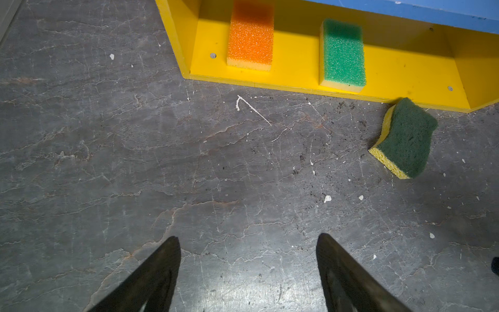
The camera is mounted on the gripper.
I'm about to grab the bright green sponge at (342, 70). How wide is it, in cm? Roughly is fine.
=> That'd be about 7 centimetres.
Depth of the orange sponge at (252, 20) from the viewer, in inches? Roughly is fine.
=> Depth: 11 inches.
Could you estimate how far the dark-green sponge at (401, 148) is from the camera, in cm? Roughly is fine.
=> That's 26 centimetres.
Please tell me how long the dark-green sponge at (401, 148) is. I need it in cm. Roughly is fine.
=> Somewhere around 12 centimetres.
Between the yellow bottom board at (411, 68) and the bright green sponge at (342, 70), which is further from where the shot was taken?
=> The yellow bottom board is further away.
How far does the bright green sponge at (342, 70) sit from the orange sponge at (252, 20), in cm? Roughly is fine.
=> Estimated: 16 centimetres.
